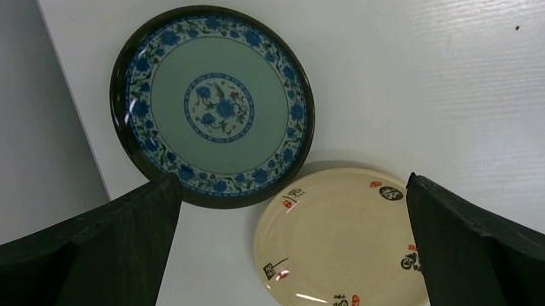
Query: Should the robot move its gripper left or right to line up with the beige plate at pixel (336, 252)?
Result: Right.
Query: If the goal is alignment with the teal flower-patterned plate at pixel (213, 109), is the correct sideways move for the gripper right or left?
Result: Left.
Query: In the wrist camera image, which vertical direction is the teal flower-patterned plate at pixel (213, 109) from the beige plate at pixel (336, 252)? Reply with down or up.
Result: Up.
